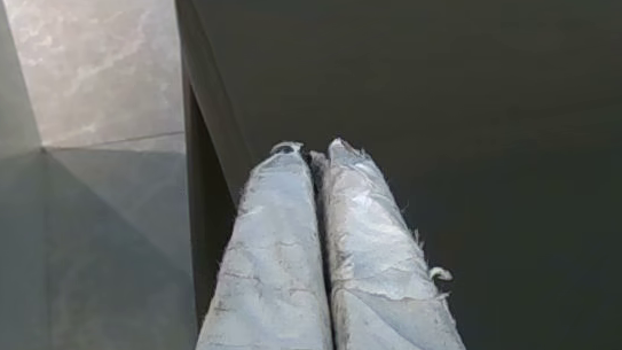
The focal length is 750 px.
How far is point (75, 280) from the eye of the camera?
998 millimetres

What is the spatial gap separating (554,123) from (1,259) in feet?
1.791

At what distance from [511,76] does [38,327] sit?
0.665m

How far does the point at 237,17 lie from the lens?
1.377 ft

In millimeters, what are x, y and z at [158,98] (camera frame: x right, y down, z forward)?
(-269, -134, 1296)

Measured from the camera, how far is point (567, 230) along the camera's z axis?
1.056 feet

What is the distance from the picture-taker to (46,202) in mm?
1103

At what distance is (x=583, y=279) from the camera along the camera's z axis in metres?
0.304

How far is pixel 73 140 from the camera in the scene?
3.954ft

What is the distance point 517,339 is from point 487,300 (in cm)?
1.9

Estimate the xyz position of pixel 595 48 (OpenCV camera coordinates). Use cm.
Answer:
(15.1, -6.7, 41.7)

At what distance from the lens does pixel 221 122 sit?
38.2cm

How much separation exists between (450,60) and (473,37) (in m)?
0.027

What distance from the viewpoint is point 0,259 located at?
0.703 m

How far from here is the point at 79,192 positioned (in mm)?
1123

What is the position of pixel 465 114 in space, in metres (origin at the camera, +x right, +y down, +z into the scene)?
(0.074, -0.029, 0.372)
